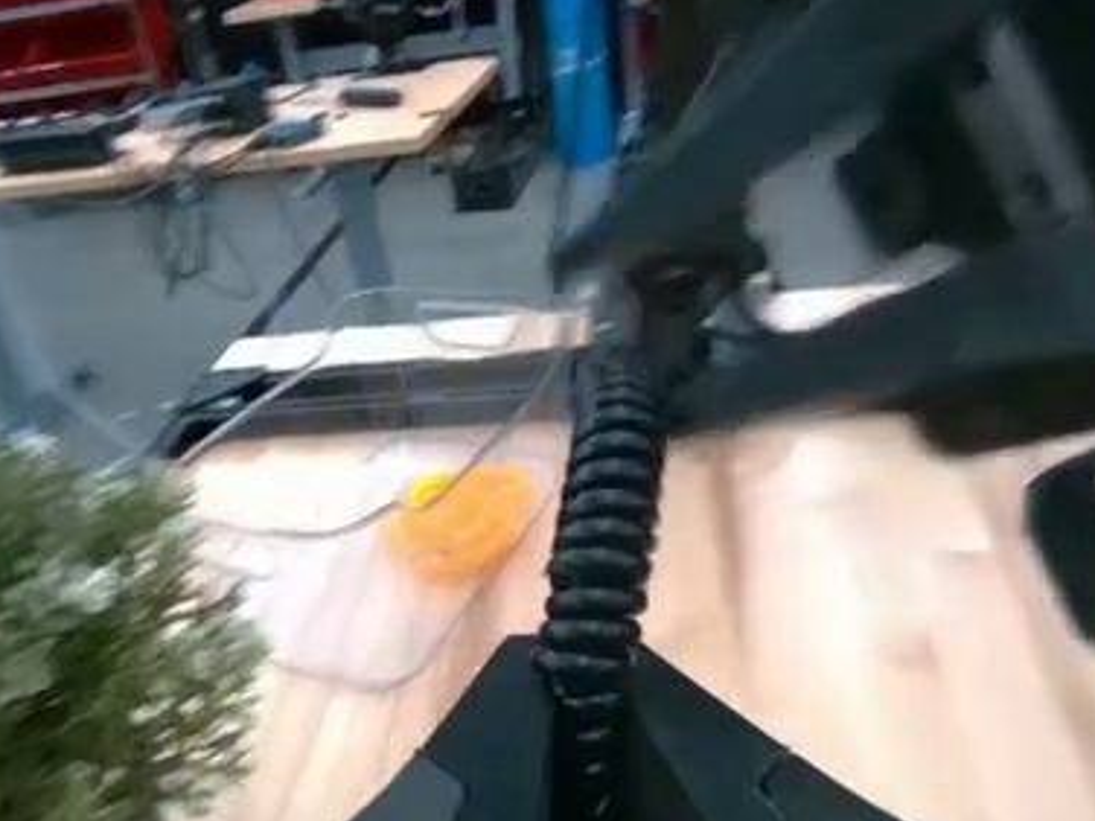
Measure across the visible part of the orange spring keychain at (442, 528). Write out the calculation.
Actual size ≈ 9.1 cm
Edge pixels: (385, 537), (529, 515)
Size in the image = √((529 − 385)² + (537 − 515)²) = 146 px
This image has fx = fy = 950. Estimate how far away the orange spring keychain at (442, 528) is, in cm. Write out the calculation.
Distance from the camera = focal length × actual size / size in the image = 950 × 9.1 / 146 = 59.2 cm
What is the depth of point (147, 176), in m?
2.006
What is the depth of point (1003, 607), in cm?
46.9
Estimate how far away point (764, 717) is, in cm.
43.4
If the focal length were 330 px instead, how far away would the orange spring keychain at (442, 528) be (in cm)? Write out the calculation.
Distance from the camera = focal length × actual size / size in the image = 330 × 9.1 / 146 = 20.6 cm
